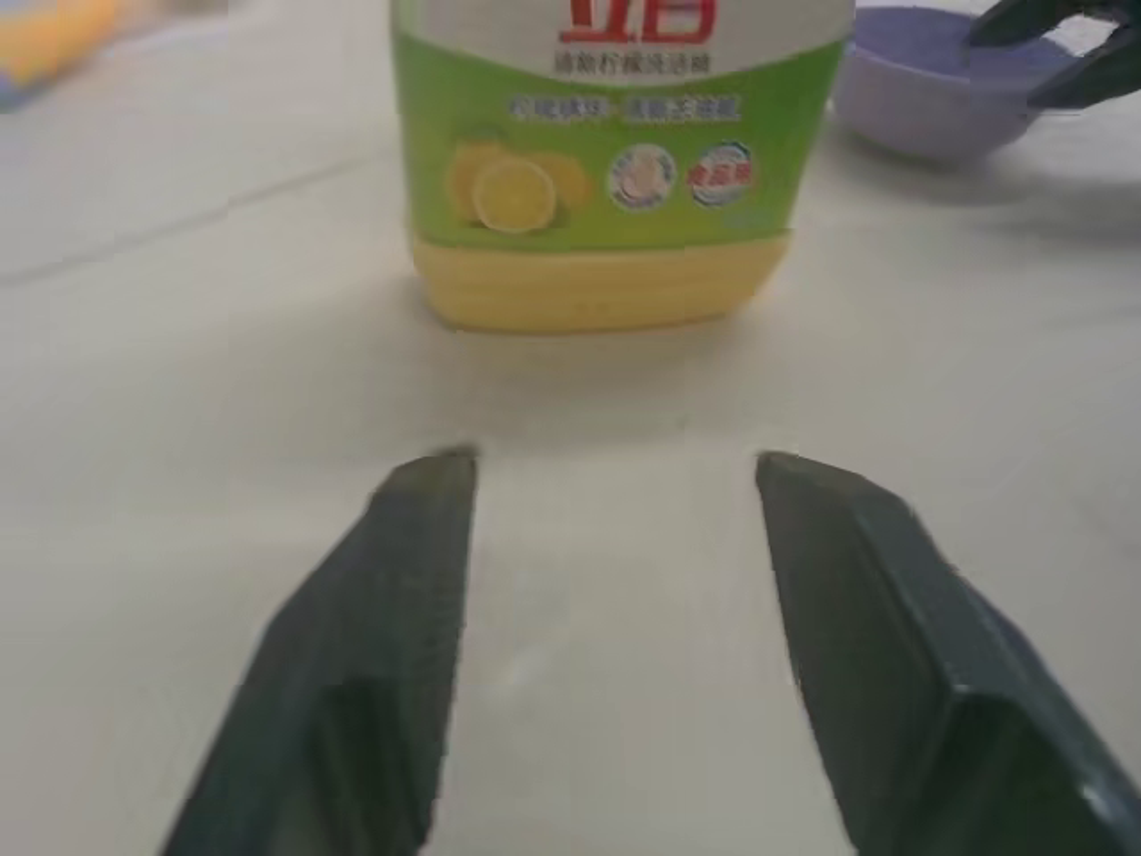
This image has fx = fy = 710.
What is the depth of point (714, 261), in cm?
22.7
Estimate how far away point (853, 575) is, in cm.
7.0
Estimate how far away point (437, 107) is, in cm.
19.1
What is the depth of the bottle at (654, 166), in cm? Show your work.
Physical size ≈ 11.9 cm
Opposite edges: (405, 166), (804, 166)
Apparent size = 804 - 405 = 399 px
Distance = focal length * physical size / apparent size = 710 * 11.9 / 399 = 21.2 cm
